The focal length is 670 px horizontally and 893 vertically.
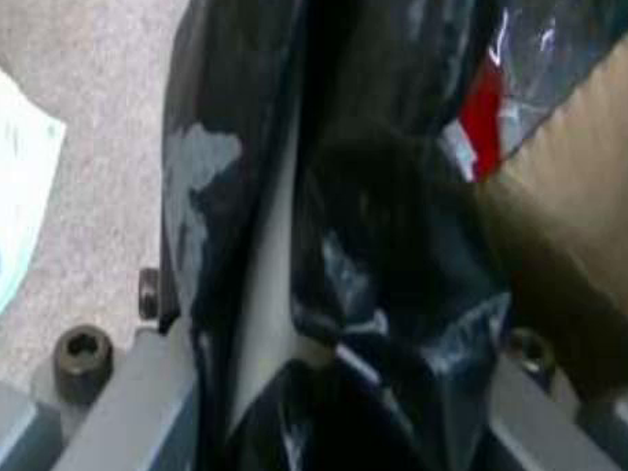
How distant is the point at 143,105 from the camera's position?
1.641 feet

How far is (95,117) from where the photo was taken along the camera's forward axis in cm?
45.5

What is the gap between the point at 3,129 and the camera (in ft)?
1.242

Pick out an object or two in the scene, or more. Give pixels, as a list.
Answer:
- black liner bag (359,69)

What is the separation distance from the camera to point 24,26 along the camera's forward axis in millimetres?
396
